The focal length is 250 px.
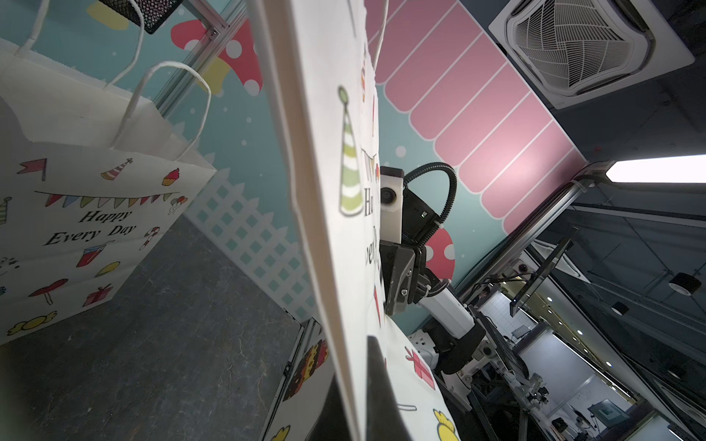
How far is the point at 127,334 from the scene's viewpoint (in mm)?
378

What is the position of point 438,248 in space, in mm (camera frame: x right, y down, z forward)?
(256, 100, 767)

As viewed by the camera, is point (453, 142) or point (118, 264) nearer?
point (118, 264)

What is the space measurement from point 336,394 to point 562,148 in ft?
3.073

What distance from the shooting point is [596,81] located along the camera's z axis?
1763mm

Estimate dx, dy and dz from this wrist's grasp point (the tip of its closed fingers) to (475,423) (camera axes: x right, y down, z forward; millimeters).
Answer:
(1405, 2262, 2808)

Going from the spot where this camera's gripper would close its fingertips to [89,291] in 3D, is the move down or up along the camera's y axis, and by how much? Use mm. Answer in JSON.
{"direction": "down", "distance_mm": 50}

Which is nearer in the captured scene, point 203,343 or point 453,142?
point 203,343

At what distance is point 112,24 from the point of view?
0.500 metres

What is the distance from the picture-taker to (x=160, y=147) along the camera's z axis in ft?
1.129

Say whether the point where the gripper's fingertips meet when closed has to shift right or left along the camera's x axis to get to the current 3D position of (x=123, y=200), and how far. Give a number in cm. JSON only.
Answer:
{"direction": "left", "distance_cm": 26.0}

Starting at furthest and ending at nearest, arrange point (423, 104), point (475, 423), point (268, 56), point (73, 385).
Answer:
point (475, 423) > point (423, 104) > point (73, 385) > point (268, 56)

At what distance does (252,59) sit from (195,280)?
0.581m

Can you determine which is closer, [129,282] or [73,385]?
[73,385]

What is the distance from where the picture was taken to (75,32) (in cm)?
46.4

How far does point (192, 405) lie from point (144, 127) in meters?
0.395

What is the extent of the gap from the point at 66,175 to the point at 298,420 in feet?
0.933

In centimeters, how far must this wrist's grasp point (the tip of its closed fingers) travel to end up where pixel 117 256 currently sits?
39.8

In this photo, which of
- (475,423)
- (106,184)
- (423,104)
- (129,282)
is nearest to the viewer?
(106,184)

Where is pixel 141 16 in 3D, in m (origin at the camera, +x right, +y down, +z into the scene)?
(-0.317, -0.272, 0.362)

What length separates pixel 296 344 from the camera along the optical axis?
2.153 feet

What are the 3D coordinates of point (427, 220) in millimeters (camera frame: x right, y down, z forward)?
(89, 8, 310)

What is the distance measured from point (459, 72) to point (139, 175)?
76.2cm

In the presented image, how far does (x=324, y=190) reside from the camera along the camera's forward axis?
0.158ft

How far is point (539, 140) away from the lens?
727mm

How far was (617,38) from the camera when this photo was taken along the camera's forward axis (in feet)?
4.866

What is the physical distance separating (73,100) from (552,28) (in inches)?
98.02
